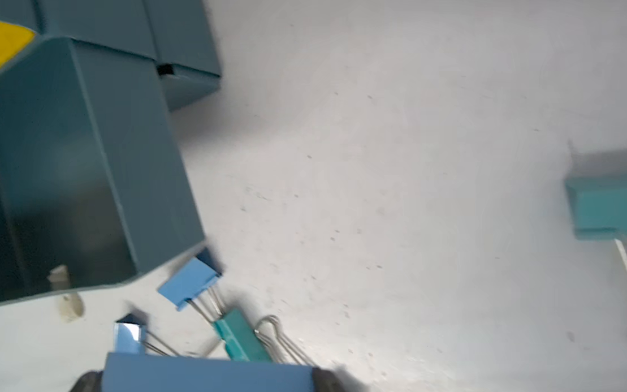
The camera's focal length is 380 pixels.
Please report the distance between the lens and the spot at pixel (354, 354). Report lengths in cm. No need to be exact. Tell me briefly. 27 centimetres from the camera.
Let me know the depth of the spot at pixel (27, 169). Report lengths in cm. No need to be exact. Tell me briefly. Depth: 24 centimetres.
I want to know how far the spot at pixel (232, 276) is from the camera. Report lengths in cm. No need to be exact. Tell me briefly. Roughly 29 centimetres.
